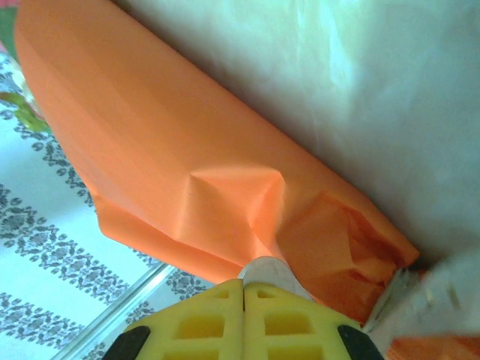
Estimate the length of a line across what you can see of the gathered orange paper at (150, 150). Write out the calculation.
Actual span ~ 22.2 cm
Edge pixels: (17, 48), (367, 316)
Span in pixels = sqrt((367 - 17)**2 + (316 - 48)**2) = 441 px
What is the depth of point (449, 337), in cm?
10.6
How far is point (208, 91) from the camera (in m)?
0.135
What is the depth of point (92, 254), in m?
0.625
